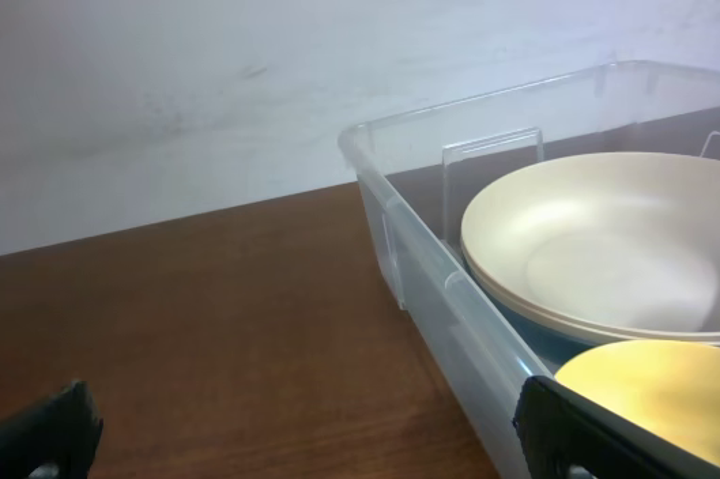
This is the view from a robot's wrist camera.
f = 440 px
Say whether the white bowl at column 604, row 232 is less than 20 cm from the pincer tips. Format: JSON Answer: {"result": false}
